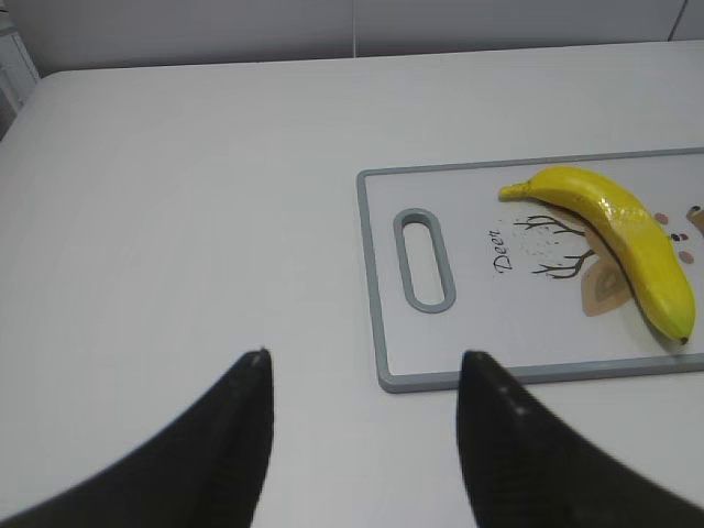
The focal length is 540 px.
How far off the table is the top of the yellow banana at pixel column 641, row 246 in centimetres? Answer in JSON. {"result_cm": 3.9}
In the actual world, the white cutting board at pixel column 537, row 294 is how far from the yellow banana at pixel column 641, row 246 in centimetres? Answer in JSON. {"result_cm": 8.2}
